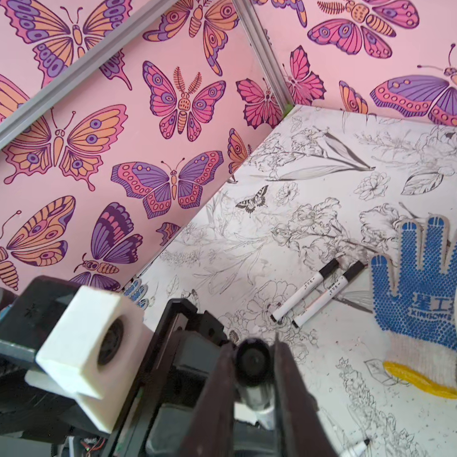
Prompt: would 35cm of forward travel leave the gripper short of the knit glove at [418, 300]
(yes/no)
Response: No

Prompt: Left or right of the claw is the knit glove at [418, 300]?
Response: right

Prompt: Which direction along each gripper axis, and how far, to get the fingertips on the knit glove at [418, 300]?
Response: 22.1cm right; 18.7cm down; 21.0cm forward

